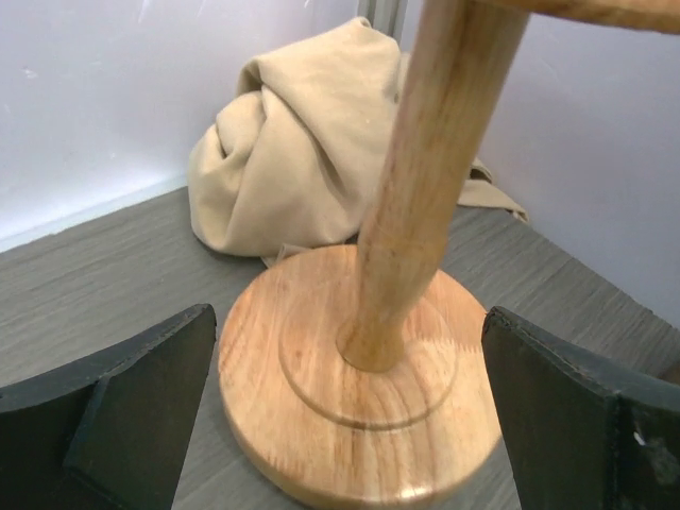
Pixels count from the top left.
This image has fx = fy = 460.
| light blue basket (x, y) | not found |
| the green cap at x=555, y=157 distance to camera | no green cap in this image |
| pixel x=48, y=344 vs pixel x=478, y=121 nearer | pixel x=478, y=121 |
| range to pixel x=509, y=146 | 38 cm |
